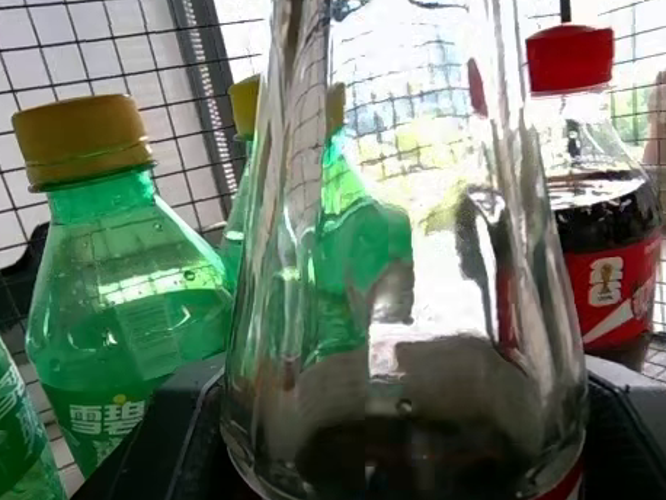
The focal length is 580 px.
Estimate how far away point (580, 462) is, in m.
0.068
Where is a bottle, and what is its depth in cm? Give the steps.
Location: (130, 301)
Edges: (33, 302), (193, 232)
Size in pixels = sqrt((193 - 33)^2 + (302 - 232)^2) = 175 px
Real size ≈ 4.4 cm
Depth = focal length * real size / size in pixels = 580 * 4.4 / 175 = 14.6 cm
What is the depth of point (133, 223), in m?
0.145
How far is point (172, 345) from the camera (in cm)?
14.2
